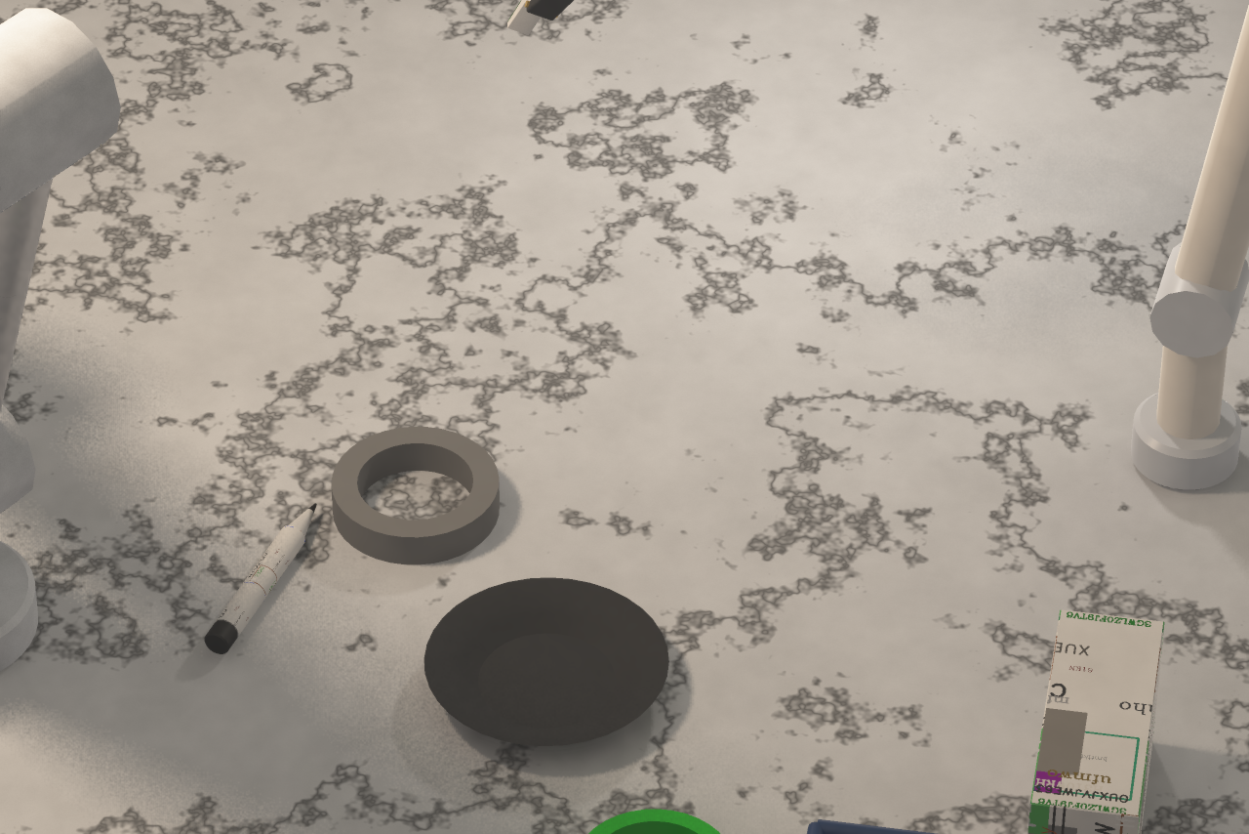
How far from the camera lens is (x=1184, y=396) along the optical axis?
3310 millimetres

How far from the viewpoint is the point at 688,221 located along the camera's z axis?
3562 mm

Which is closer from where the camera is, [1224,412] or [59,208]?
[1224,412]

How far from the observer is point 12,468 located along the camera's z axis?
315.0 cm

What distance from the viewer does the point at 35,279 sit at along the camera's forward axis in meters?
3.510

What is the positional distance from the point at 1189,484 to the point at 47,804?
0.784m

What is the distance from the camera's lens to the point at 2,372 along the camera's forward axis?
3.048 meters

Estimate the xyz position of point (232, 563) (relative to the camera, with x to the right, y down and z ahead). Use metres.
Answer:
(-0.254, 0.095, 3.289)

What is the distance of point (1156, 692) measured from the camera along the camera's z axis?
10.180 ft

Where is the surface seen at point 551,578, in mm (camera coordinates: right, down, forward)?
(-47, 104, 3248)

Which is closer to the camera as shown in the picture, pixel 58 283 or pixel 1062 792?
pixel 1062 792

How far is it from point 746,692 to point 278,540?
0.326 m

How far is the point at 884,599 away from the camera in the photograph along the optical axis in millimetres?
3265

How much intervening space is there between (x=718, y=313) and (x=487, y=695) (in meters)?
0.412

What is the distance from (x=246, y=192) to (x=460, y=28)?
24.5cm

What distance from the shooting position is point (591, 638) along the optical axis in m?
3.228

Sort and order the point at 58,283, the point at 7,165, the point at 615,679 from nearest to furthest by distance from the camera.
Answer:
the point at 7,165, the point at 615,679, the point at 58,283
